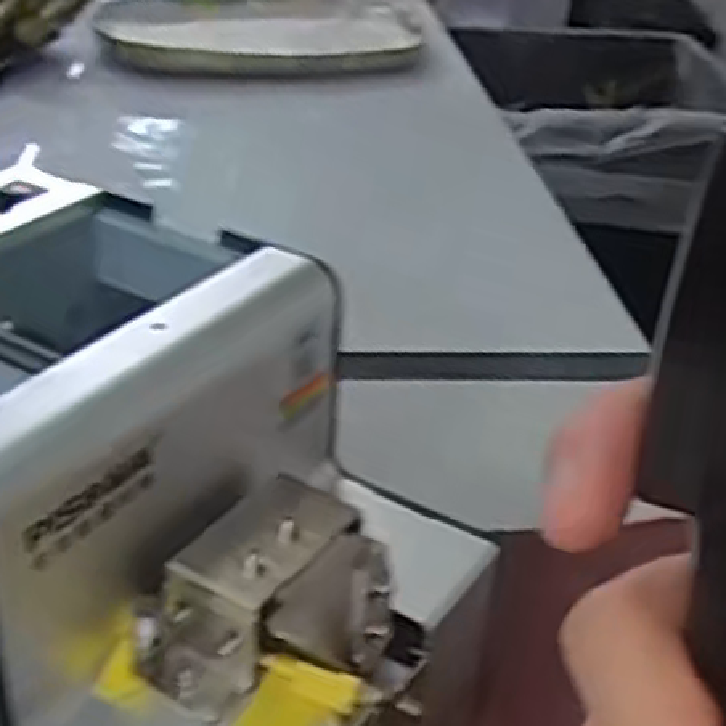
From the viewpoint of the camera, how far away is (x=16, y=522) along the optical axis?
213 mm

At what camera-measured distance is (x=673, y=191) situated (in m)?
1.197

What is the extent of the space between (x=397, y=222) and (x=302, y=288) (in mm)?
684

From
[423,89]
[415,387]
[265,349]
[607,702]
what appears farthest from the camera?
[423,89]

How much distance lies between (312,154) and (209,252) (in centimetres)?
63.4

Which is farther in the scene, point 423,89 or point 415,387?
point 423,89

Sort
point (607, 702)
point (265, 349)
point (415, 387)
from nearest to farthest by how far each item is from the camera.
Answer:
point (607, 702), point (265, 349), point (415, 387)

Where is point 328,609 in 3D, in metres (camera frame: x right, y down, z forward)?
(-0.008, 0.057, 0.253)

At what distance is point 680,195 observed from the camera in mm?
1199

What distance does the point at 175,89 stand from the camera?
35.32 inches

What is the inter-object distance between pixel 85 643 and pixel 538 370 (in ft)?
1.071

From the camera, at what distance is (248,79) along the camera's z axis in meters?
0.884

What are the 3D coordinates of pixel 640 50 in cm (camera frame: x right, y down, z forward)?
(37.0, -41.8, 148.6)

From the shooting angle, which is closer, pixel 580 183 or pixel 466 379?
pixel 466 379

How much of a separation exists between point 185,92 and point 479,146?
24.3 centimetres

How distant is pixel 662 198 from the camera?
1203 millimetres

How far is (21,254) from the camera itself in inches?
12.22

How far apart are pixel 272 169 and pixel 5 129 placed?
0.786 feet

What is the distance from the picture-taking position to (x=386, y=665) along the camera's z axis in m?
0.270

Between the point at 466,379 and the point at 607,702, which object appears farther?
the point at 466,379

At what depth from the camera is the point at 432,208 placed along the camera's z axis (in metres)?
0.943

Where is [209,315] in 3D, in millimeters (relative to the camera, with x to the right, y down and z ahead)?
(-37, -12, 267)

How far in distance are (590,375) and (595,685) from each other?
382mm
